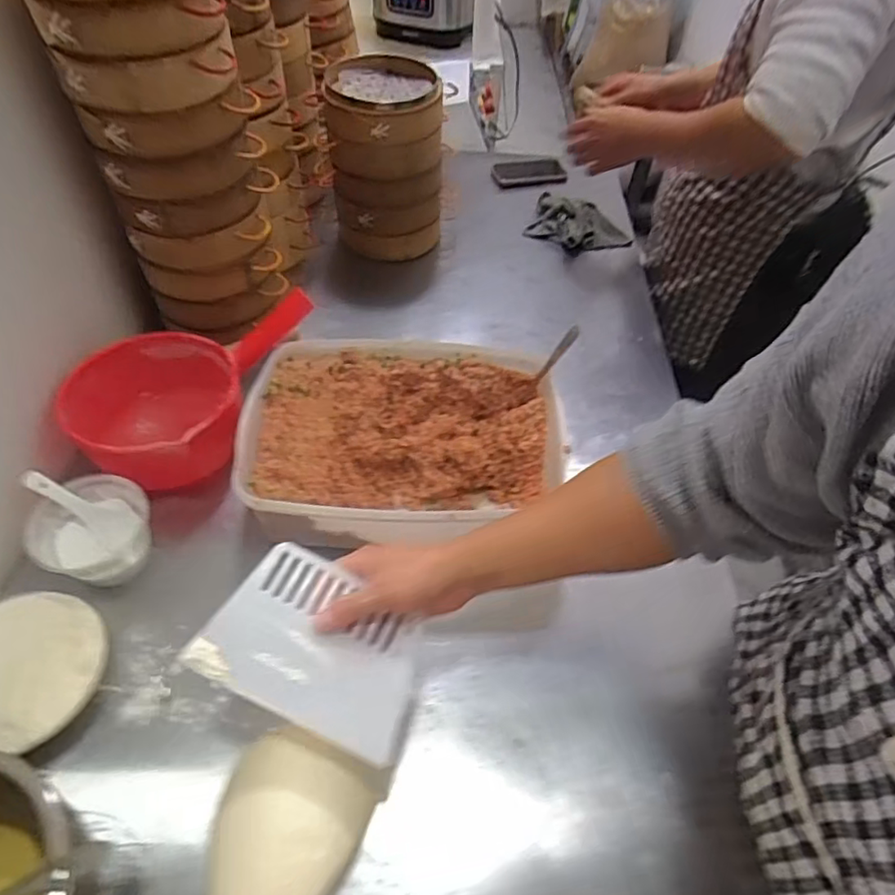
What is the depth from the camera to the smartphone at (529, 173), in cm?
128.0
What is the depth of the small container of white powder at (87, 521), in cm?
66.3
